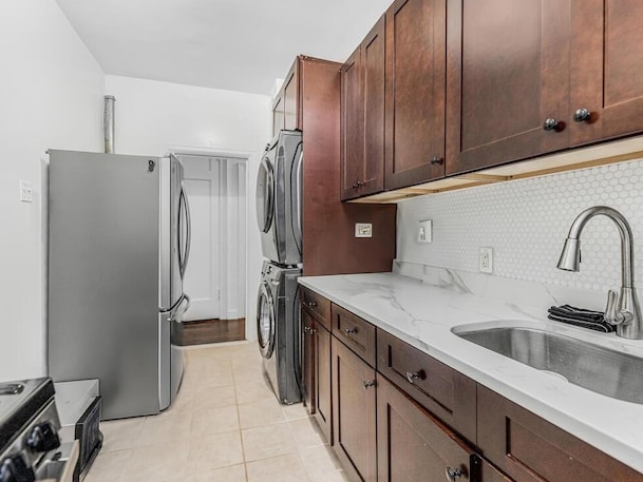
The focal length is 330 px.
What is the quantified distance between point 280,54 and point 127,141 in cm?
166

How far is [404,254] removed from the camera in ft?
7.41

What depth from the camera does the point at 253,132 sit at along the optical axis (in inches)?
139

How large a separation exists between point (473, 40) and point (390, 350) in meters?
1.07

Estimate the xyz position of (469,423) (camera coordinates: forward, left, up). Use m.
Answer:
(0.77, -0.34, -0.42)

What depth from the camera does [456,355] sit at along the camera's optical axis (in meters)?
0.81

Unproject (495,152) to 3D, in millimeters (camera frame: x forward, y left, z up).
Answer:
(1044, -539, 275)

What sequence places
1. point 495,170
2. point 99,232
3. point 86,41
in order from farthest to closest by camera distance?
point 86,41, point 99,232, point 495,170

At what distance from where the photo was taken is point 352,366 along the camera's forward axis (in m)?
1.42

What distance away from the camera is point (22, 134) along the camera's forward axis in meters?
1.76

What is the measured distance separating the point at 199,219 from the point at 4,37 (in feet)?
9.08

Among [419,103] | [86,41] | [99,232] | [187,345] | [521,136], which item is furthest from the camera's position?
[187,345]

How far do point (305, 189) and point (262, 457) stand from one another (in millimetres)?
1528

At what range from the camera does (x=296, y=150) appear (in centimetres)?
214

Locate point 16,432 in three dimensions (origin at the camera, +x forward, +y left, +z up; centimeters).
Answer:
(59, 54, -34)

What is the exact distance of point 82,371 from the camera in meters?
2.03

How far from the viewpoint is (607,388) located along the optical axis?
95 centimetres

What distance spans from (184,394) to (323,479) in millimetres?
1297

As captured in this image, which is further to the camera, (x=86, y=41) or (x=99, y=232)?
(x=86, y=41)

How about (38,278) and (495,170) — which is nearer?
(495,170)

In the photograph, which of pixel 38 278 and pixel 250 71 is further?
pixel 250 71

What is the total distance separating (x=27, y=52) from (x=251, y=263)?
2316 millimetres

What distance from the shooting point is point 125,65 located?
9.59 ft
